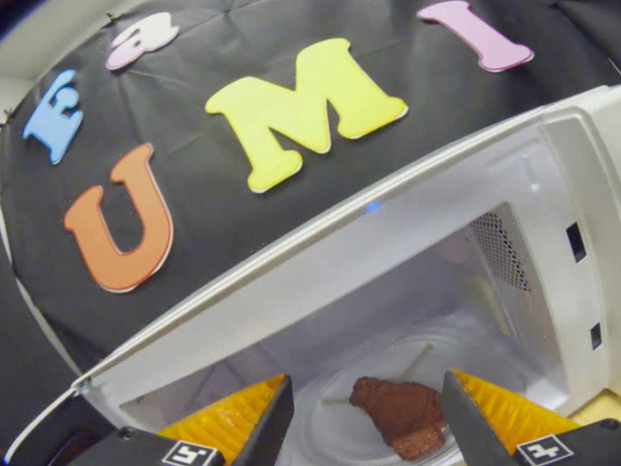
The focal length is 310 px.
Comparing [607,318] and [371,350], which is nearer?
[607,318]

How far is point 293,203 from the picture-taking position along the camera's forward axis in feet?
1.828

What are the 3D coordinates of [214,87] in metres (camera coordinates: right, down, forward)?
(-0.223, -0.365, 0.577)

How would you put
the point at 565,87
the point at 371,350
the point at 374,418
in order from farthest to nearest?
the point at 565,87
the point at 371,350
the point at 374,418

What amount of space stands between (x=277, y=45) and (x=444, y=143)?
17.82 inches

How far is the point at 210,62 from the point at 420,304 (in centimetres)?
72.1

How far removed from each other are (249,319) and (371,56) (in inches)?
25.43

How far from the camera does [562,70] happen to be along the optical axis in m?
0.457

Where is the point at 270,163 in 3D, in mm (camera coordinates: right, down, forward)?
(-78, -152, 567)

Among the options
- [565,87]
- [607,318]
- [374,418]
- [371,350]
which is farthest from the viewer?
[565,87]

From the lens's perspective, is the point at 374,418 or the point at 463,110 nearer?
the point at 374,418

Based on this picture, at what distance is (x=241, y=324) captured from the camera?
0.463ft

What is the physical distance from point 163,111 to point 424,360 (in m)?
0.715

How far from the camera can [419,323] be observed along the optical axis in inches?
14.88

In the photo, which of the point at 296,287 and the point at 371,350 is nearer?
the point at 296,287

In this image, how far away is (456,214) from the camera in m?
0.125

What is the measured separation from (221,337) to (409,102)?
0.584 metres

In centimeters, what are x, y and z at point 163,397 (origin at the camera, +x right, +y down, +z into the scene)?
(-12.8, 14.7, 19.5)

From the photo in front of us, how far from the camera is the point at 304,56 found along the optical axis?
22.20 inches

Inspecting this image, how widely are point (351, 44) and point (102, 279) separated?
0.810 meters

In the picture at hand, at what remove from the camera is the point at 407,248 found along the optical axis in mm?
129

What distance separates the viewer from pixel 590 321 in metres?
0.121

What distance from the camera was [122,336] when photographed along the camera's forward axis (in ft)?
1.924
